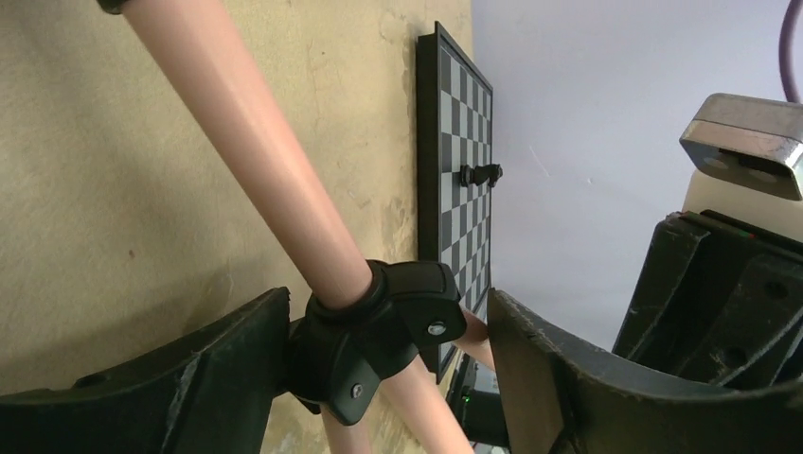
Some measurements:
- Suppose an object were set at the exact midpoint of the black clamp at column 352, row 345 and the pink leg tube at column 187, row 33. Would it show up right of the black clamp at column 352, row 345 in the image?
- No
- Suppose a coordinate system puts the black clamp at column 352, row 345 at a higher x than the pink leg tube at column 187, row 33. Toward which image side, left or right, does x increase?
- Right
